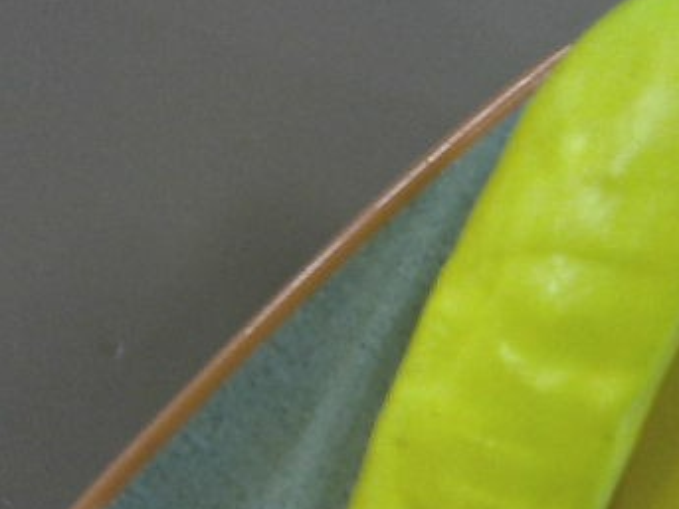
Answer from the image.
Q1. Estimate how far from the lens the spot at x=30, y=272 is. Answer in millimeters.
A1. About 222 mm.

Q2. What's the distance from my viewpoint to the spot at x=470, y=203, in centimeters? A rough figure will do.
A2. Roughly 18 cm from the viewpoint.

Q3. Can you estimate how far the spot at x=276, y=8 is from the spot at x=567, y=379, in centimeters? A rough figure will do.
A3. Looks like 13 cm.

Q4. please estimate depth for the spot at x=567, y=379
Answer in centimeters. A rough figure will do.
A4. 15 cm or so.

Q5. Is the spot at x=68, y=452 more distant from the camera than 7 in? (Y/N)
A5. Y

